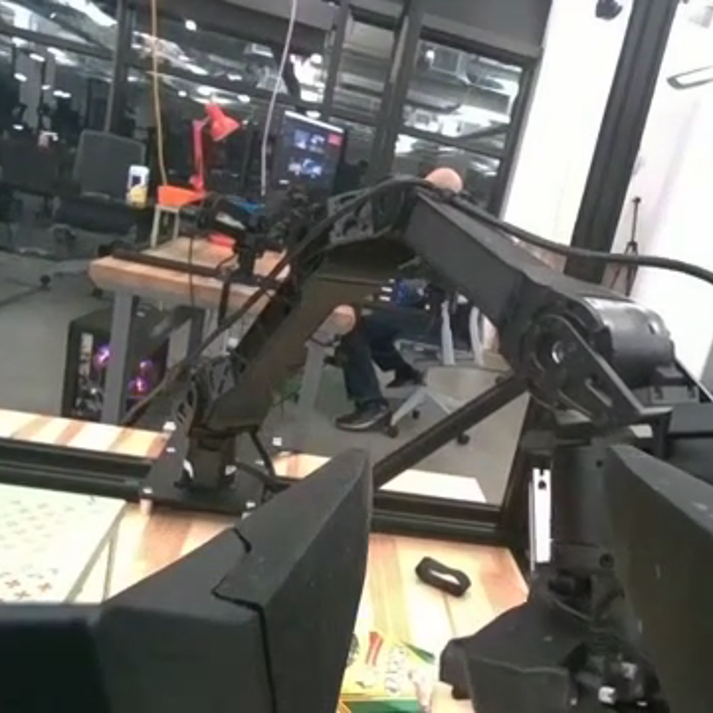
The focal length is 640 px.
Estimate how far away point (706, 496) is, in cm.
8.4
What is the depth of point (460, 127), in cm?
452.0
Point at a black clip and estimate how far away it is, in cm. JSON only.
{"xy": [438, 575], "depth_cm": 67.4}
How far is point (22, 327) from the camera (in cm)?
344.6
